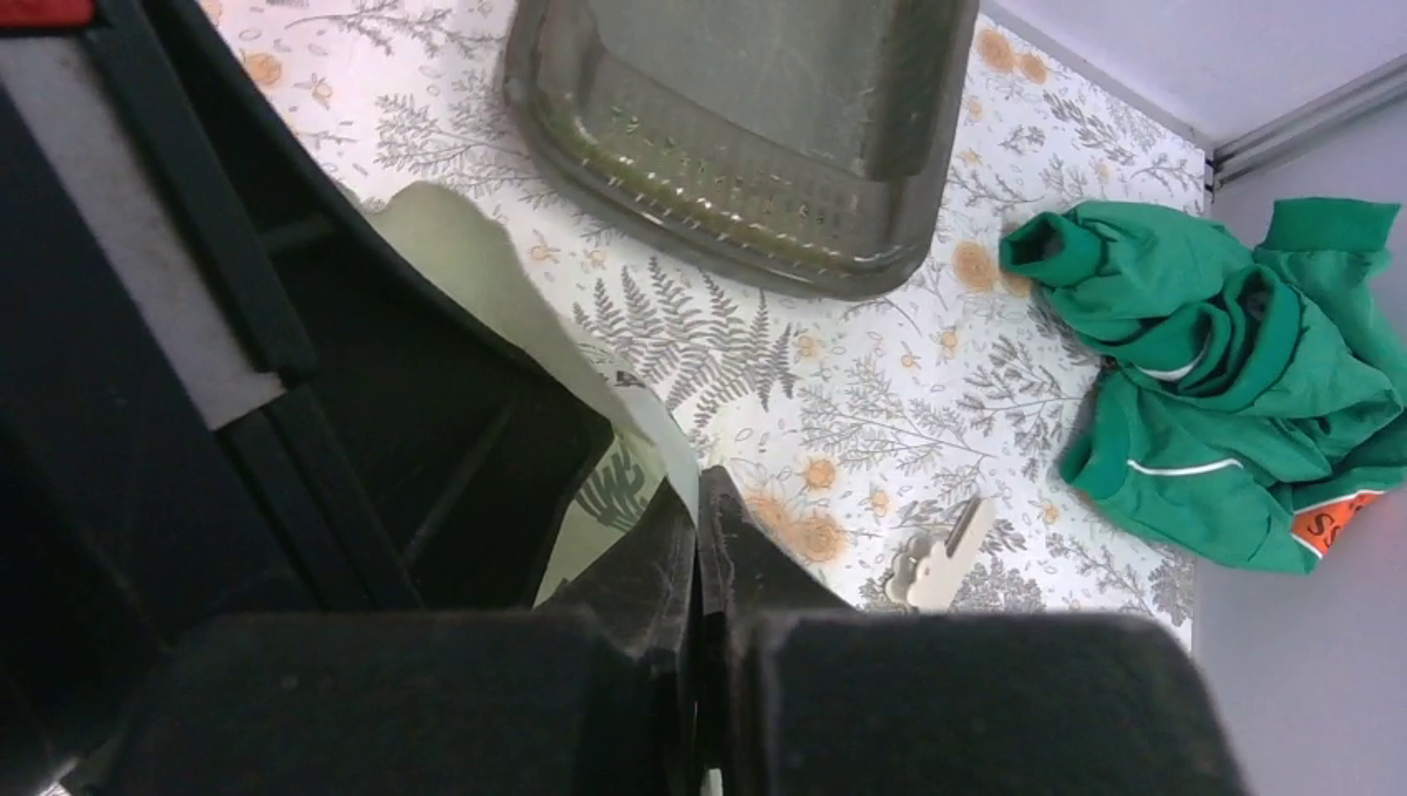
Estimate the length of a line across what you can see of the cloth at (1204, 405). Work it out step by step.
Physical size: about 24.9 cm
Edge pixels: (1202, 219), (1207, 556)
Apparent size = sqrt((1207 - 1202)^2 + (556 - 219)^2) = 337 px
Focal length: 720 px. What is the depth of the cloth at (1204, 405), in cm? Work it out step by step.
Depth = focal length * physical size / apparent size = 720 * 24.9 / 337 = 53.2 cm
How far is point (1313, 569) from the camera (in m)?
0.539
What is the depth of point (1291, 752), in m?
0.512
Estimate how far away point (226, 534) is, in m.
0.060
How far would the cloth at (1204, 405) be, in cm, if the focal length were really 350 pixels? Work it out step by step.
Depth = focal length * physical size / apparent size = 350 * 24.9 / 337 = 25.9 cm
